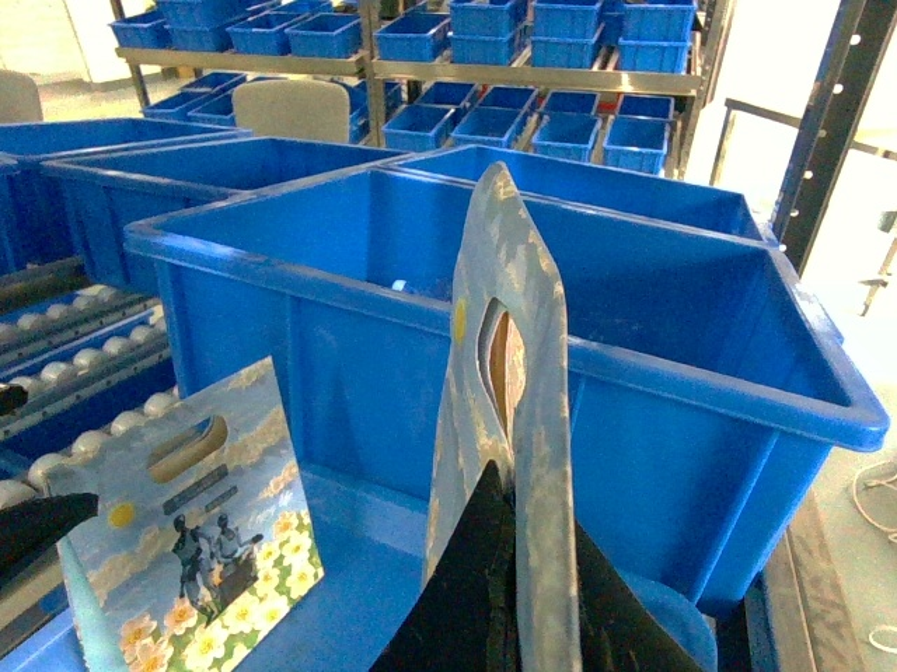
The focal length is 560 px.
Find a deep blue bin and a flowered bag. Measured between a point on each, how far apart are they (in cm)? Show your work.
Deep blue bin: pixel (718, 388), depth ≈ 28.3 cm
Flowered bag: pixel (198, 553), depth ≈ 28.5 cm
Difference in the image plane ≈ 27.9 cm
Depth difference = 28.5 - 28.3 = 0.2 cm
Straight-line distance = sqrt(difference in the image plane^2 + depth difference^2) = sqrt(27.9^2 + 0.2^2) = 27.9 cm
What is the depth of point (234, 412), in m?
0.295
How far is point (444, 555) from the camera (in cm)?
7.2
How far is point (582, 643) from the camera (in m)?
0.061
